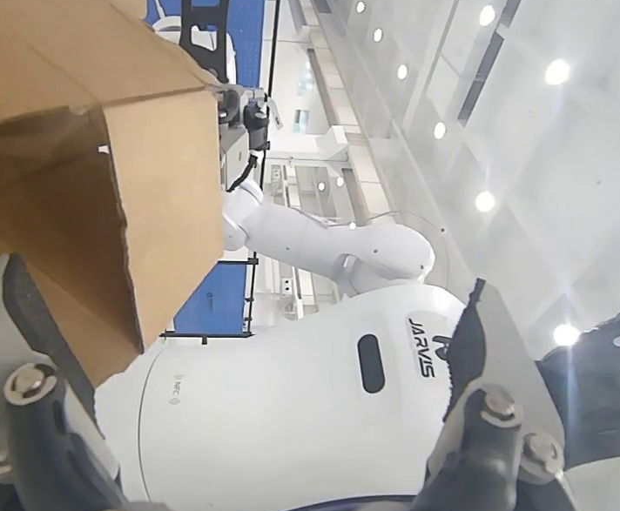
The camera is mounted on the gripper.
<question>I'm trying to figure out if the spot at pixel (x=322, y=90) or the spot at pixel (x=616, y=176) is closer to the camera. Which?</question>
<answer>the spot at pixel (x=616, y=176)</answer>
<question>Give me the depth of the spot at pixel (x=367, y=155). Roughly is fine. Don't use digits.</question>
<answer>six hundred fifty-six centimetres</answer>
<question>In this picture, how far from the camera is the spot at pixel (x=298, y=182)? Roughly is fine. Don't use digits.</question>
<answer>six hundred thirty-six centimetres</answer>
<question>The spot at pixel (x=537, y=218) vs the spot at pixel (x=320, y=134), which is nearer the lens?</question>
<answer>the spot at pixel (x=537, y=218)</answer>
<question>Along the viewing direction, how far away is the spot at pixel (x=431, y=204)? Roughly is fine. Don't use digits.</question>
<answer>five hundred forty-seven centimetres</answer>
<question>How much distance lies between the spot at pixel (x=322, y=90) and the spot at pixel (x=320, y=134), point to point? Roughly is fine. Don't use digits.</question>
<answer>seventy-six centimetres</answer>
